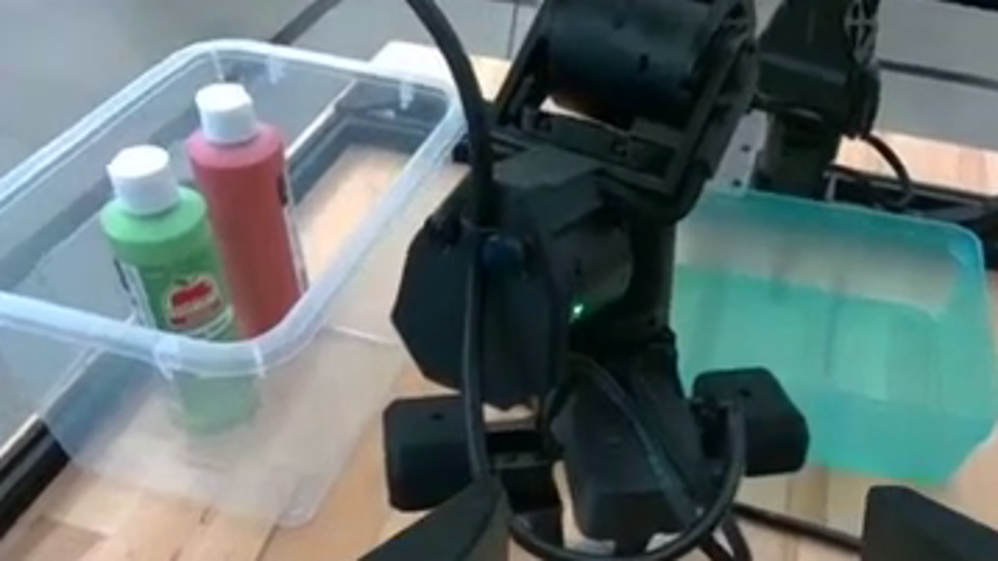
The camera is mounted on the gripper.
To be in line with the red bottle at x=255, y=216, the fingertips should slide 8 inches to the left.
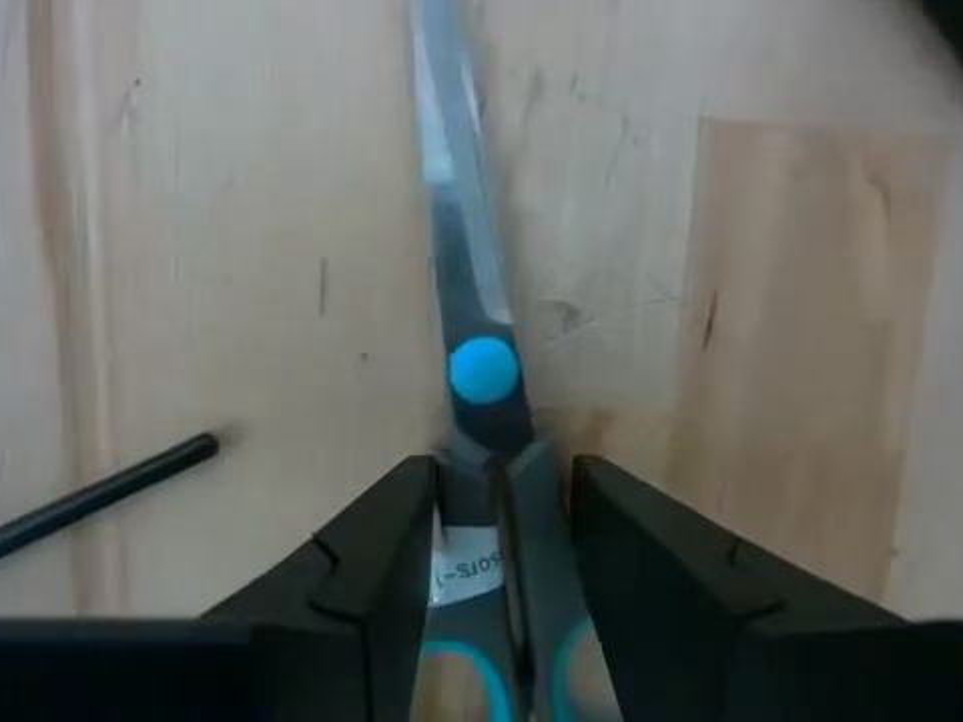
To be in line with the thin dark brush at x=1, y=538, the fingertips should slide 3 inches to the left.
